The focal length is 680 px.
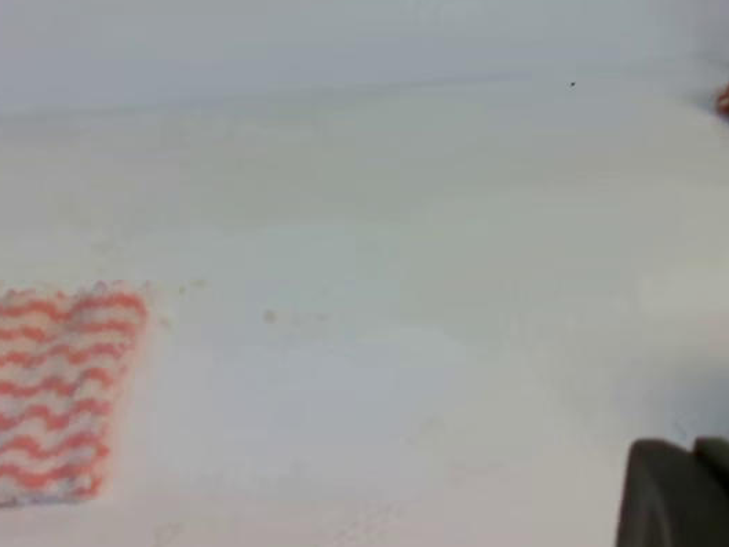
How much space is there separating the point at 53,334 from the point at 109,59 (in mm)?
258

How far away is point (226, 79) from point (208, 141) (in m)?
0.057

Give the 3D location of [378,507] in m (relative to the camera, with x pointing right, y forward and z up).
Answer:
(0.005, 0.276, -0.093)

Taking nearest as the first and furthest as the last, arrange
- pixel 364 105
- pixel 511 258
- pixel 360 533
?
pixel 360 533, pixel 511 258, pixel 364 105

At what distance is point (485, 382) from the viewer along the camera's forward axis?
1.063 feet

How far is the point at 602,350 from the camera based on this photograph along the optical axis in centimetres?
33.6

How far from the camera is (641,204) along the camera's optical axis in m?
0.429

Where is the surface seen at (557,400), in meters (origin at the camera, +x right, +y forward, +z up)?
(0.087, 0.314, -0.057)

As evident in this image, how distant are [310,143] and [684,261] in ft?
0.882

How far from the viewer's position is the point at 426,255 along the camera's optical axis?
0.402m

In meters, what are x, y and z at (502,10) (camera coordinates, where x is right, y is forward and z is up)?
(0.109, 0.534, 0.209)

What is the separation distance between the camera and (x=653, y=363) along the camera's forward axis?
32.8cm

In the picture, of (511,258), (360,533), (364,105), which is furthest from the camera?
(364,105)

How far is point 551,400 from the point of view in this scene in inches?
12.36

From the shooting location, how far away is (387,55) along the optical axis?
1.786ft

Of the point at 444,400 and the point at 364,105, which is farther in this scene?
the point at 364,105

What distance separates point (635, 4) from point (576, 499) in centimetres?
43.1

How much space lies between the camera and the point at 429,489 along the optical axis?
282 millimetres

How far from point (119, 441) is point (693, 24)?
1.768 feet

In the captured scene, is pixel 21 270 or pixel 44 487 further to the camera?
pixel 21 270

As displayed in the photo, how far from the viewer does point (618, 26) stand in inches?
21.87

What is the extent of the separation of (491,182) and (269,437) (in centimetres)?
23.9

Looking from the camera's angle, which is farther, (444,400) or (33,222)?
(33,222)
